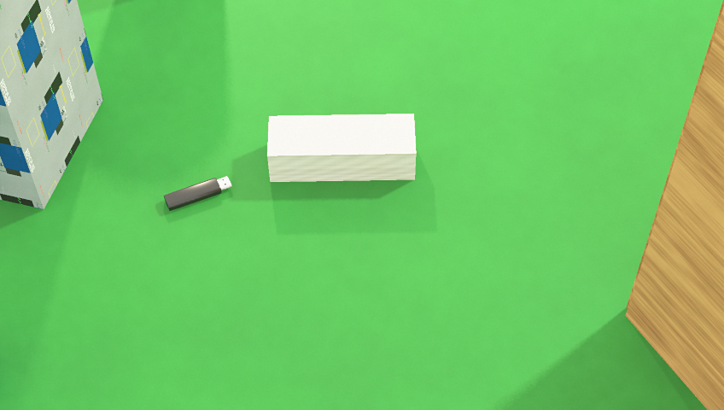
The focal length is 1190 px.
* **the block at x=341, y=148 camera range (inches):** 27.7
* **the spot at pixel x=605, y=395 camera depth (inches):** 24.8
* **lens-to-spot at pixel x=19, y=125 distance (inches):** 25.7
